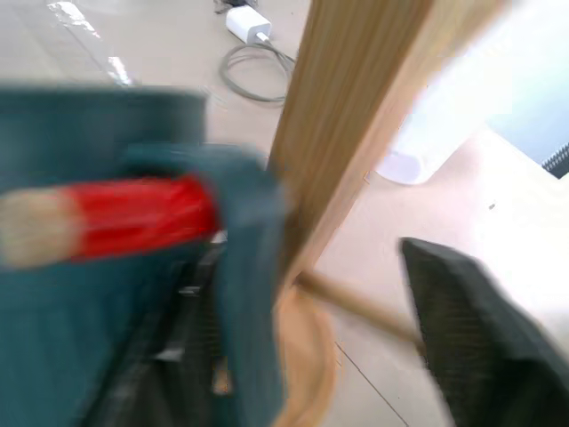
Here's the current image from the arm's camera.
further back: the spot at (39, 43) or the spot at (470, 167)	the spot at (470, 167)
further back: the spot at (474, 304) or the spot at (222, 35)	the spot at (222, 35)
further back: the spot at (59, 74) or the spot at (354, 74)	the spot at (59, 74)
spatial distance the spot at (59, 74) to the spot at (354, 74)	35.9 cm
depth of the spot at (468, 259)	7.6 cm
